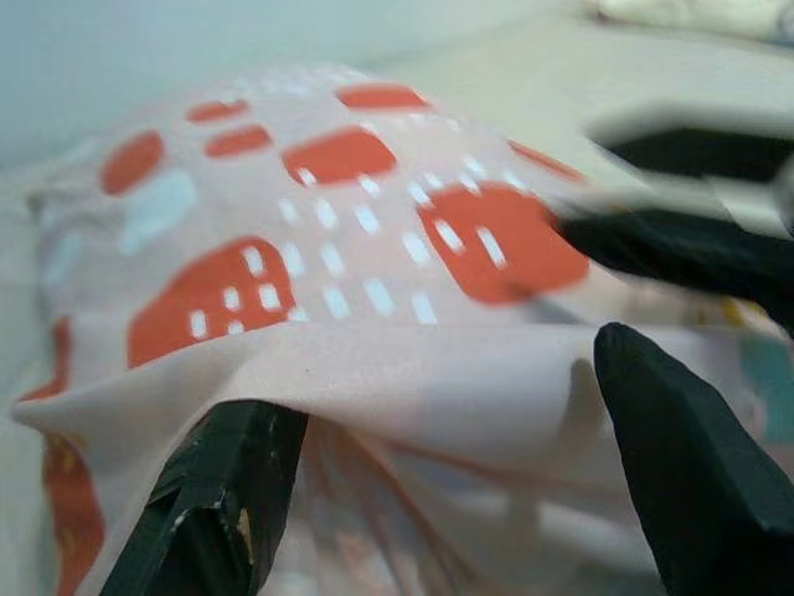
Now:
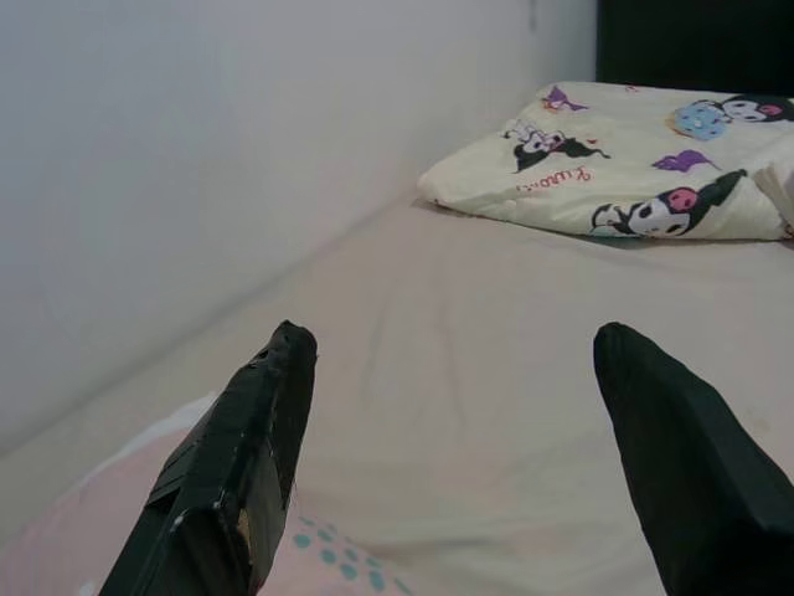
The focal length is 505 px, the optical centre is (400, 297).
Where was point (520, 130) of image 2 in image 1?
out of view
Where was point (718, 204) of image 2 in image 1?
out of view
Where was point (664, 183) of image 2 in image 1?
out of view
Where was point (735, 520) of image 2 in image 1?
on the gripper
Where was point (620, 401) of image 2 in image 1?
on the gripper
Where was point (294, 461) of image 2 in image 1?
on the gripper
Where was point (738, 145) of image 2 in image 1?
out of view
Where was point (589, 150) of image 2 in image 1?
out of view
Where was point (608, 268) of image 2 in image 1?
[785, 68]
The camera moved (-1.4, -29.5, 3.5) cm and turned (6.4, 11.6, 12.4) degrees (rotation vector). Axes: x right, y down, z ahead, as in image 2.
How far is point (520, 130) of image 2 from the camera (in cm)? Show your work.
Same point in image 1: out of view, so can't triangulate
Depth by eye ~ 114.6 cm
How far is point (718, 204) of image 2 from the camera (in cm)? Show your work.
Same point in image 1: out of view, so can't triangulate
Depth by eye ~ 80.4 cm
